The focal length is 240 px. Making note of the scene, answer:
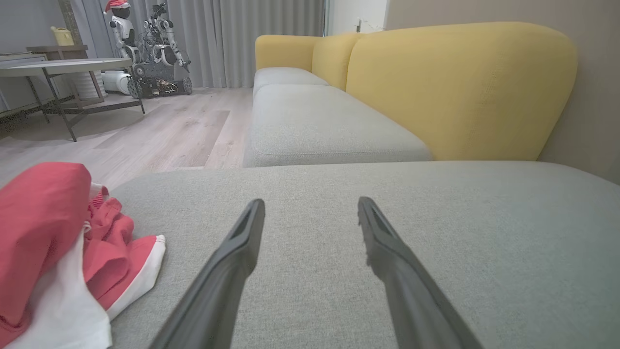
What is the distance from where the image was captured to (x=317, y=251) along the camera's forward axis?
0.879 feet

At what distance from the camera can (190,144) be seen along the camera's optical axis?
151.9 centimetres

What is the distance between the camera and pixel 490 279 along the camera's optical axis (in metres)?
0.243

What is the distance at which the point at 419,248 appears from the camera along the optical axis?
10.84 inches

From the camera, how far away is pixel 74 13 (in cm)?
250.6

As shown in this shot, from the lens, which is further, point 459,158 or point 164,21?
point 164,21

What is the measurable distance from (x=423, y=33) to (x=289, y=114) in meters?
0.575

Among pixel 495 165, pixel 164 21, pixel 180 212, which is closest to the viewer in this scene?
pixel 180 212

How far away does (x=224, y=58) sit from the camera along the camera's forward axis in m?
3.280

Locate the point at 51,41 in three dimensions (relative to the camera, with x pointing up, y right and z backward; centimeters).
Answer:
(133.0, -240.2, -201.9)

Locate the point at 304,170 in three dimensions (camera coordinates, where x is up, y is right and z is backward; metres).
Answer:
(0.028, -0.010, -0.463)

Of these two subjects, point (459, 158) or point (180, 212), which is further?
point (459, 158)

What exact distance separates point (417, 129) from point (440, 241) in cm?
65.0

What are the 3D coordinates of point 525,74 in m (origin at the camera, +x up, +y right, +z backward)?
(0.272, 0.533, -0.559)

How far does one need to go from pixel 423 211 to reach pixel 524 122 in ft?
1.808

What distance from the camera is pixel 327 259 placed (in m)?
0.259

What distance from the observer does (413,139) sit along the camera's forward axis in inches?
29.15

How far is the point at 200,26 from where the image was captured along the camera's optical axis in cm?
303.8

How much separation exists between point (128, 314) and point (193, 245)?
0.288 ft

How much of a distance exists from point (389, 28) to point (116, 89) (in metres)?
3.077

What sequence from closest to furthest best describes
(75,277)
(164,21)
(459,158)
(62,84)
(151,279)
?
(75,277), (151,279), (459,158), (62,84), (164,21)

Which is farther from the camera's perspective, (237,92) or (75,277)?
(237,92)

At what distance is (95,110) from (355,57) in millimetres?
2007
